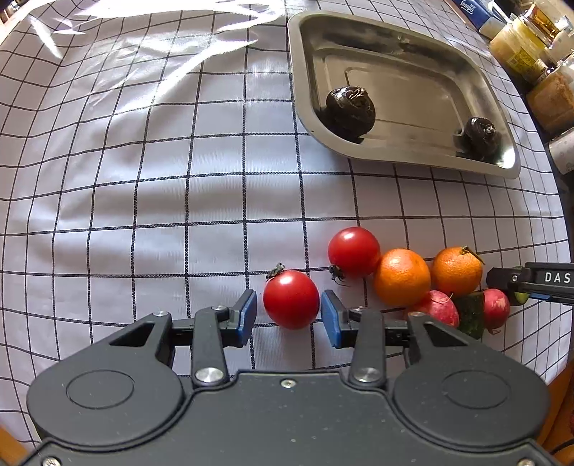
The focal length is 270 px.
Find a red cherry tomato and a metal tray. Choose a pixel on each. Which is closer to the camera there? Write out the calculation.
Red cherry tomato: at (353, 250), depth ≈ 16.2 cm
Metal tray: at (425, 88), depth ≈ 24.2 cm
Comparison: 16.2 < 24.2
Closer: red cherry tomato
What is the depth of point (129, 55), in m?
0.202
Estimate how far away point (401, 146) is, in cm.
21.7
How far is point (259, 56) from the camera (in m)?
0.218
